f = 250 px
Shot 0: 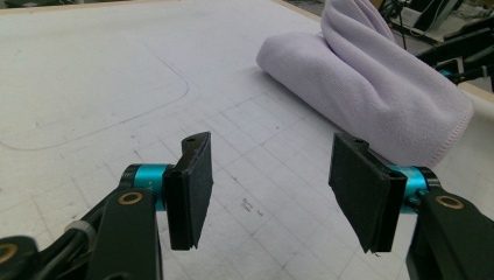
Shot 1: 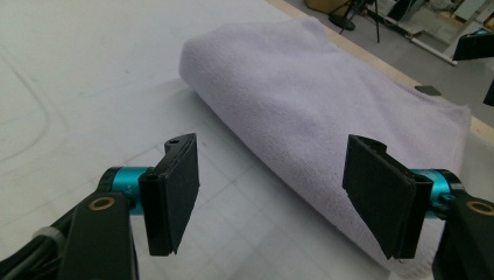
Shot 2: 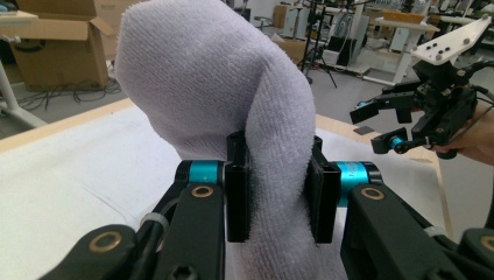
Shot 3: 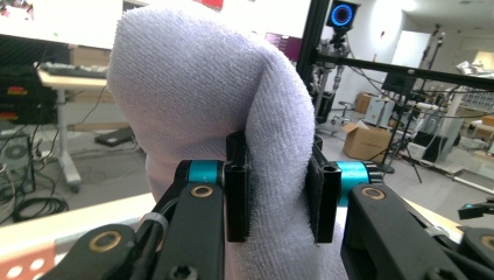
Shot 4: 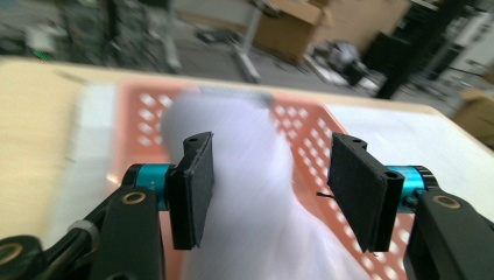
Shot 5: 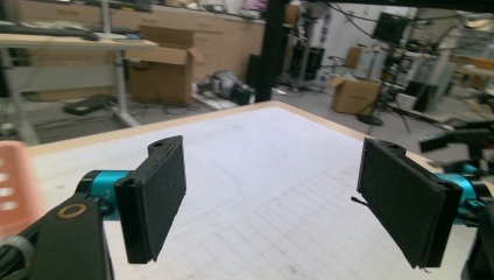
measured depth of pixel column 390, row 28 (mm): 3058
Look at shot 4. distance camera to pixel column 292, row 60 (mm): 2405
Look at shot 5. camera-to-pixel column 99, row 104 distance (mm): 2064
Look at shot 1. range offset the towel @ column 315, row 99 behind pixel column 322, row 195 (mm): 35
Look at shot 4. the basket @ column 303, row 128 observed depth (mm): 298
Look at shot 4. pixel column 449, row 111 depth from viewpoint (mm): 2837
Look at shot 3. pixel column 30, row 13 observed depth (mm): 1427
